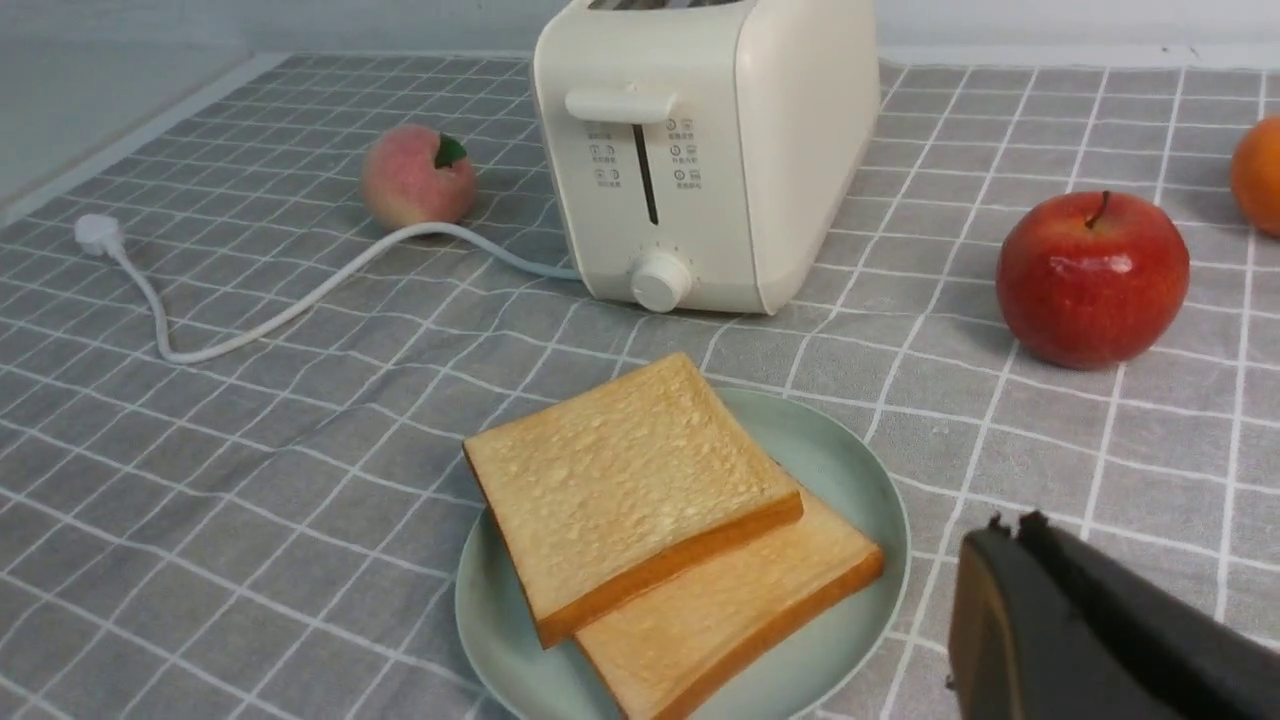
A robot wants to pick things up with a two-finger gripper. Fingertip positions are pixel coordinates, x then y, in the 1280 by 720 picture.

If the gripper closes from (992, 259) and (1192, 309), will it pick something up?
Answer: Yes

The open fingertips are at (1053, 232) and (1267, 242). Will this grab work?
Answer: No

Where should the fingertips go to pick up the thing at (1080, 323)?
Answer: [[984, 273], [1201, 288]]

